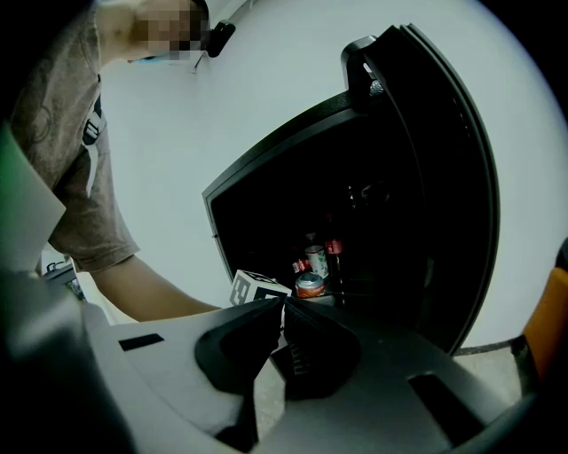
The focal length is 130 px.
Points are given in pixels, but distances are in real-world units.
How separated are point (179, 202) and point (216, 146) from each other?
434mm

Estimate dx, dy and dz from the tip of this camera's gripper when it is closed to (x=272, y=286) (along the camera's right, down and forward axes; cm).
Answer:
(-1.1, 3.6, 8.6)

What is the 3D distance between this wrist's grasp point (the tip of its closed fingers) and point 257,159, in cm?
15.8

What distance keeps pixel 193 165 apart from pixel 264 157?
2.998 ft

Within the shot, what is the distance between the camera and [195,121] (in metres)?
0.751

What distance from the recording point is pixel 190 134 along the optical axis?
73.3 centimetres

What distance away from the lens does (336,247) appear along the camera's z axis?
1.259ft

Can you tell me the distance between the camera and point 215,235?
0.962 feet

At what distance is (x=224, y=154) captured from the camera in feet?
2.417

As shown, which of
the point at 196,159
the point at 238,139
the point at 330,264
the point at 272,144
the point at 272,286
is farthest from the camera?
the point at 196,159

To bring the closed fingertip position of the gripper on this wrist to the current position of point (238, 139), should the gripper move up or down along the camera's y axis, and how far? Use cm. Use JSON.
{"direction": "up", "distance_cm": 55.6}

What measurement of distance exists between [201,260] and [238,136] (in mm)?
791

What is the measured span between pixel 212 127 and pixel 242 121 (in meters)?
0.311

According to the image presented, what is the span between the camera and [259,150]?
0.519ft

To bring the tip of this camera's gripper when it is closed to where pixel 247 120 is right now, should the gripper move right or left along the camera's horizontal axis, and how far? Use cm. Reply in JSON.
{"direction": "left", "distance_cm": 19.5}

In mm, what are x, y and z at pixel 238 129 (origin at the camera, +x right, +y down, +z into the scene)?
(-263, -566, 641)

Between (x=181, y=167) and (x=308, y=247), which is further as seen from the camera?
(x=181, y=167)

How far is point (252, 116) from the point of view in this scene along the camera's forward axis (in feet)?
1.889

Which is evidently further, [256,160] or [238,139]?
[238,139]

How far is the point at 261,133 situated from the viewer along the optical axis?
579 mm

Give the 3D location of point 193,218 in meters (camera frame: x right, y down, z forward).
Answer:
(-0.583, -0.061, 0.758)

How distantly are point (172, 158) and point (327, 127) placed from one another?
1016 mm

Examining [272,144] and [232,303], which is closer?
[272,144]

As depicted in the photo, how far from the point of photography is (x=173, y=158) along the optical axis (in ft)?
2.193

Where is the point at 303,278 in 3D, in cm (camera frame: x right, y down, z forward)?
(4.1, 11.3, 28.5)

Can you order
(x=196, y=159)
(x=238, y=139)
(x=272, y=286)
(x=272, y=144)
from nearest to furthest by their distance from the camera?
(x=272, y=144) → (x=272, y=286) → (x=238, y=139) → (x=196, y=159)

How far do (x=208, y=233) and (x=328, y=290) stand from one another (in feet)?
2.579
